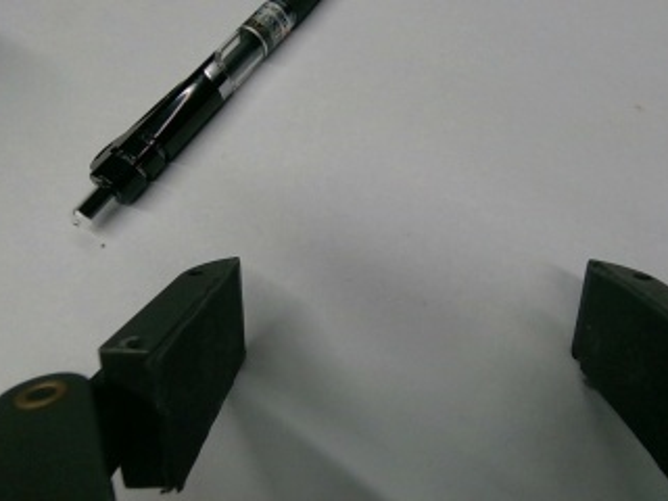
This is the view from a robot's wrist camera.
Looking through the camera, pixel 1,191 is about 134 mm away.
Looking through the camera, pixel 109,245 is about 122 mm away.
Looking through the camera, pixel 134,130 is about 128 mm away.
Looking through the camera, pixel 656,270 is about 107 mm away.
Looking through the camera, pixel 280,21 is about 152 mm away.
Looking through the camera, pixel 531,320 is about 103 mm away.
